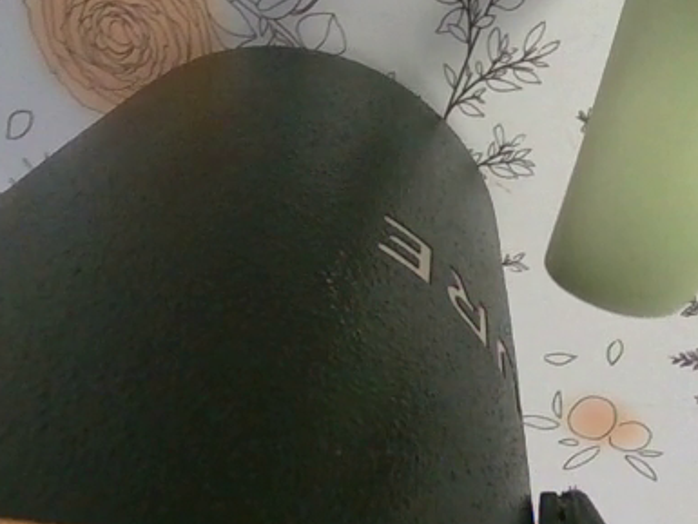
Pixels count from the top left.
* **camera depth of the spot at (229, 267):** 7.9 cm
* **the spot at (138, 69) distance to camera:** 16.7 cm
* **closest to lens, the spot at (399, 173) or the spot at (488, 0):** The spot at (399, 173)
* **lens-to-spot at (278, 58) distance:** 14.5 cm
